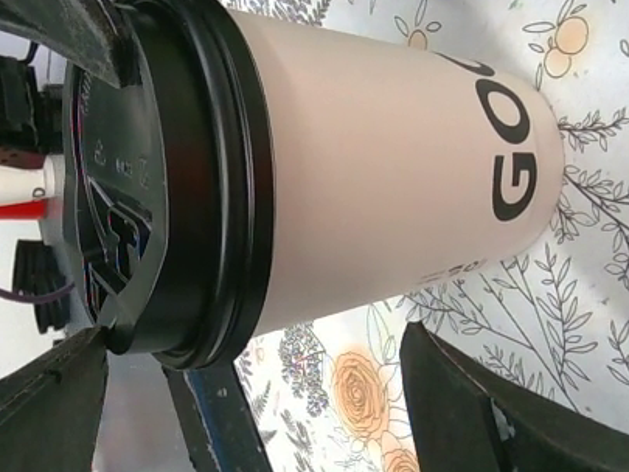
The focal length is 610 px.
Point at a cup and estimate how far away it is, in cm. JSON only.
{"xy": [286, 174], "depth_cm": 11.5}
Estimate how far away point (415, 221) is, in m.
0.138
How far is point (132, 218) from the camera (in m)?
0.131
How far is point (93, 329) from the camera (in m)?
0.142
